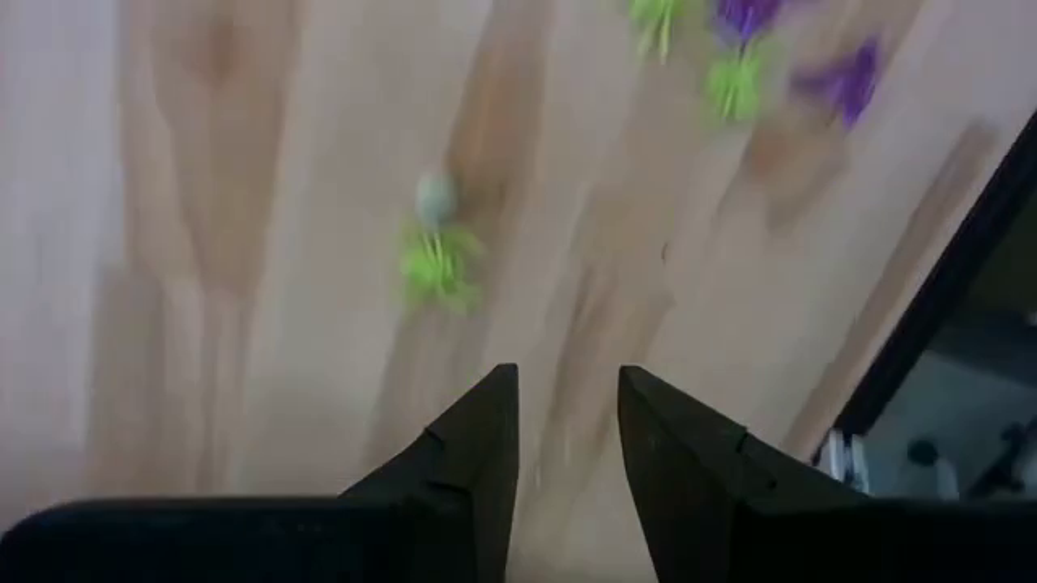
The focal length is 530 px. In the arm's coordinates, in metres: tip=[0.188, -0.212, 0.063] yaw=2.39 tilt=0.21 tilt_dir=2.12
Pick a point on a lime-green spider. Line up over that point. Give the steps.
Lime-green spider: pixel (433, 259)
Where the gripper would land: (512, 274)
Offset right in the picture ≈ -0.025 m
Offset up in the picture ≈ 0.007 m
Picture right, in the arm's axes = (cos(yaw), sin(yaw)) = (cos(2.39), sin(2.39)) = (-0.731, 0.683)
Picture up, in the arm's axes = (-sin(yaw), cos(yaw)) = (-0.683, -0.731)
Move = offset right * picture right + offset up * picture up = -0.025 * (-0.731, 0.683) + 0.007 * (-0.683, -0.731) = (0.013, -0.022) m
Target = tip + move = (0.188, -0.212) + (0.013, -0.022) = (0.201, -0.234) m
Length of the move = sqrt(0.013^2 + (-0.022)^2) = 0.026 m
Already lined up (within 0.02 m)? 0.026 >= 0.02, so no
